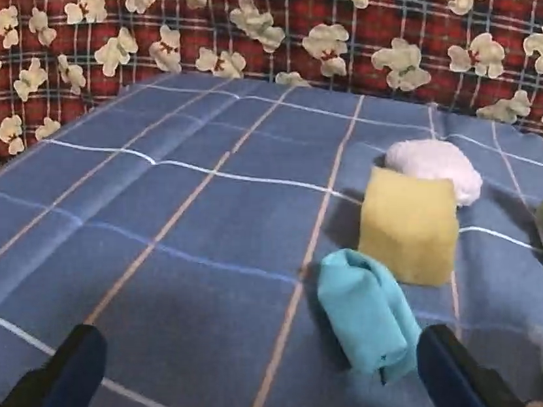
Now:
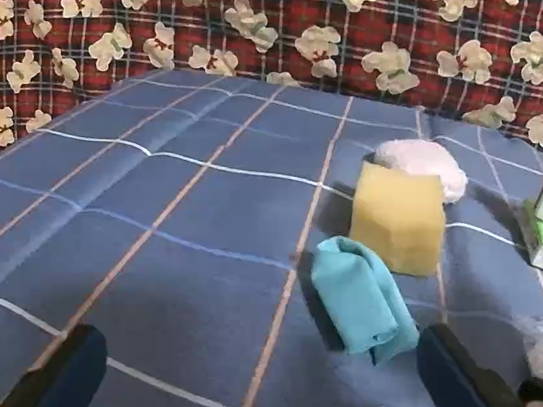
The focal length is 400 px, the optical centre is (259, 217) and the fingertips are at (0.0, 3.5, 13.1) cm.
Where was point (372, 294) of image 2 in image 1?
[381, 311]
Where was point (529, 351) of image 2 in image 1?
out of view
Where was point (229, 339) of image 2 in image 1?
[231, 359]
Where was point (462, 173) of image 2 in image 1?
[476, 174]
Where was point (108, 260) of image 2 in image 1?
[109, 276]
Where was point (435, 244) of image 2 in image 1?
[448, 252]
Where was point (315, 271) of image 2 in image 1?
[322, 286]
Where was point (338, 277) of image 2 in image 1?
[345, 293]
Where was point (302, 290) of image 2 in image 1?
[308, 306]
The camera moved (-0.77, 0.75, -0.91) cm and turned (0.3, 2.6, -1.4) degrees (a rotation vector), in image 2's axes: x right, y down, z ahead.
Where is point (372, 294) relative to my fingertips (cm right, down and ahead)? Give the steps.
Same point in image 1: (381, 311)
Lens distortion: small
Without the rotation = (381, 311) rotated by (-0.3, -2.6, 1.4) degrees = (359, 315)
Disparity in y = 315 - 294 = 21 px
Pixels from centre = 315 - 217 = 98 px
Depth = (focal length × move down - pixels from centre × move ahead) / disparity = (400 × 0.75 - 98 × (-0.91)) / 21 = (300 - (-89.18)) / 21 = 389.18 / 21 = 18.5 cm
Right of the camera ≈ 5.4 cm
Down from the camera ≈ 3.7 cm
From the fingertips = (right, down, depth) - fingertips = (5.4, 3.7, 18.5) - (0.0, 3.5, 13.1) = (5.4, 0.2, 5.4) cm
If I closed now, would that point be between the fingertips? no
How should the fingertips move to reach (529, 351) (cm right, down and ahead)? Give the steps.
Same point in image 1: out of view, so can't triangulate
Depth ≈ 16.7 cm
Right of the camera ≈ 14.2 cm
Down from the camera ≈ 7.1 cm
From the fingertips = (right, down, depth) - fingertips = (14.2, 7.1, 16.7) - (0.0, 3.5, 13.1) = (14.2, 3.6, 3.6) cm
If I closed now, would that point be between the fingertips? no
